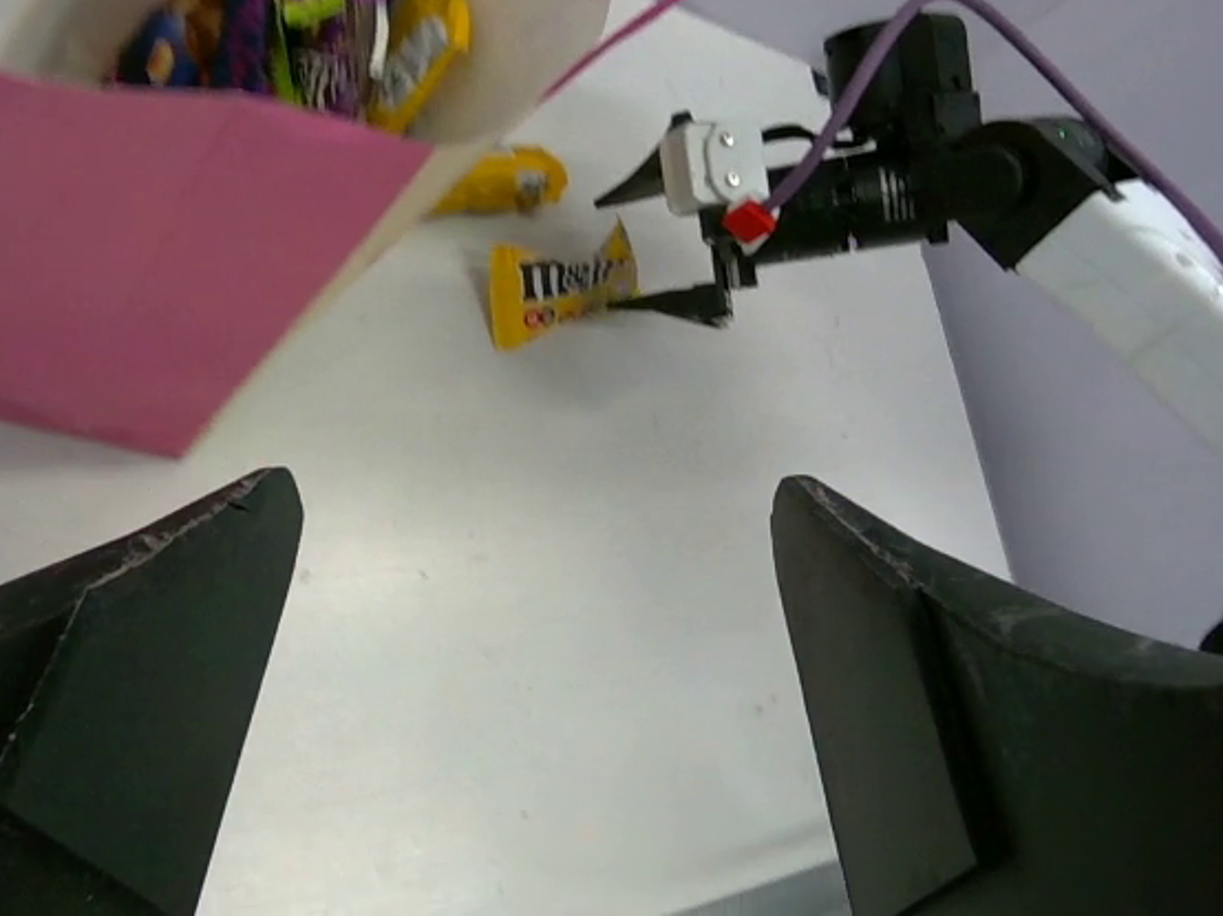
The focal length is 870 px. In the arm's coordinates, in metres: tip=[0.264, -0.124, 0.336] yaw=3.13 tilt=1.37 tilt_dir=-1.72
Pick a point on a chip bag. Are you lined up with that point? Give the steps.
Chip bag: at (303, 23)
Where the gripper would land if lowered straight down: (147, 679)
Error right in the image: about -0.022 m (measured parallel to the ground, though from here the point appears right of the landing spot)
Error up in the image: about 0.234 m
Image right, in the arm's axes = (cos(yaw), sin(yaw)) = (cos(3.13), sin(3.13)) = (-1.000, 0.012)
Image up, in the arm's axes = (-sin(yaw), cos(yaw)) = (-0.012, -1.000)
Move = error right * image right + error up * image up = -0.022 * (-1.000, 0.012) + 0.234 * (-0.012, -1.000) = (0.019, -0.234) m
New position = tip + move = (0.264, -0.124) + (0.019, -0.234) = (0.283, -0.358) m
Distance to move = sqrt(0.019^2 + (-0.234)^2) = 0.235 m
Lined up (within 0.02 m)? 0.235 >= 0.02, so no
